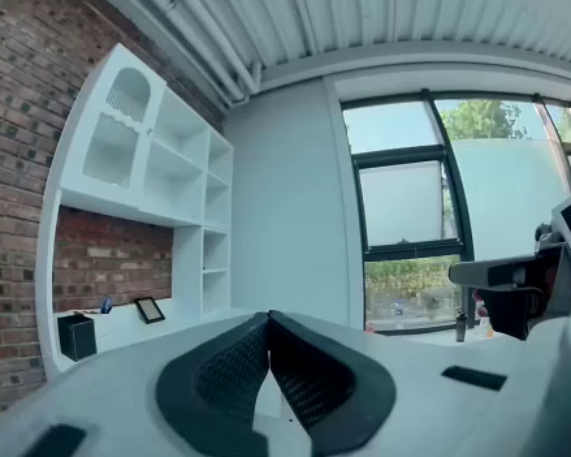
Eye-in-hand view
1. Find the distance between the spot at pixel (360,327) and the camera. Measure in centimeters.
124.7 cm
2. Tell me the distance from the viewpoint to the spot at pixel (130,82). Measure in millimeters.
529 mm
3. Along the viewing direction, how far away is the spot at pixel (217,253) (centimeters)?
125.3 cm
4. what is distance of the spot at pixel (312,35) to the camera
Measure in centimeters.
127.4 cm
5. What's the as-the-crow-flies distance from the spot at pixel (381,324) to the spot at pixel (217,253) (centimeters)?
140.8 cm
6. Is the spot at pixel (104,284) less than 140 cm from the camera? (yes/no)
Yes
